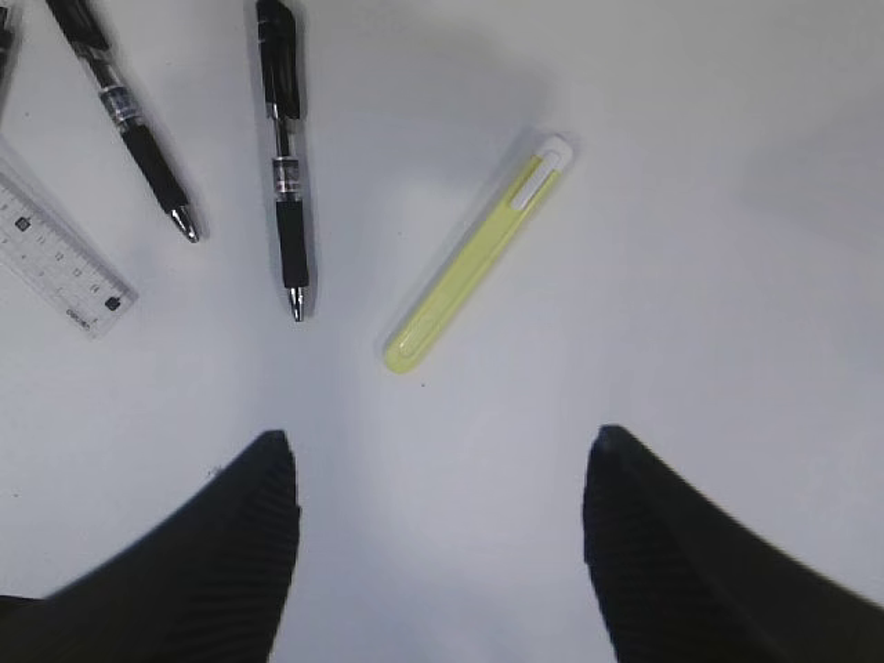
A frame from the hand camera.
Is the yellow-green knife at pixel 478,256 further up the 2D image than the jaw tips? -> yes
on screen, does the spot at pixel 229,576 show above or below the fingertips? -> below
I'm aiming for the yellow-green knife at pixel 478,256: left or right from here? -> right
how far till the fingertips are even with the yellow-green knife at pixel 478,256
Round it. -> approximately 19cm
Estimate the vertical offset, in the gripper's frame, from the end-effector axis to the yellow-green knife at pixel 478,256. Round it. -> down 3cm
